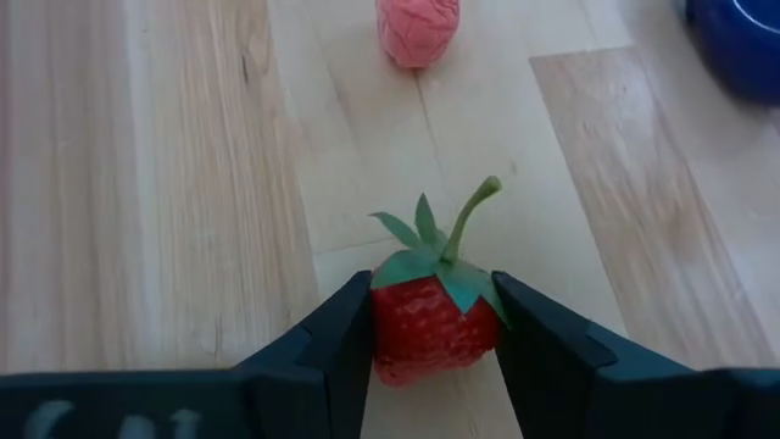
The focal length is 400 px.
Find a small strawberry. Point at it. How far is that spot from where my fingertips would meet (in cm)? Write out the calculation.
Where the fingertips would meet: pixel (430, 292), depth ~ 11.0 cm
Small strawberry: pixel (434, 296), depth ~ 8.8 cm
Forward = object depth - fingertip depth = 8.8 - 11.0 = -2.2 cm
Right of the fingertips ~ -0.1 cm
Down from the fingertips ~ -0.3 cm
Straight-line distance = sqrt(forward**2 + right**2 + down**2) = sqrt((-2.2)**2 + (-0.1)**2 + (-0.3)**2) = 2.2 cm
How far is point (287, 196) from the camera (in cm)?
10.8
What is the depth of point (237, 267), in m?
0.102
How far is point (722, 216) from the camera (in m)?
0.125
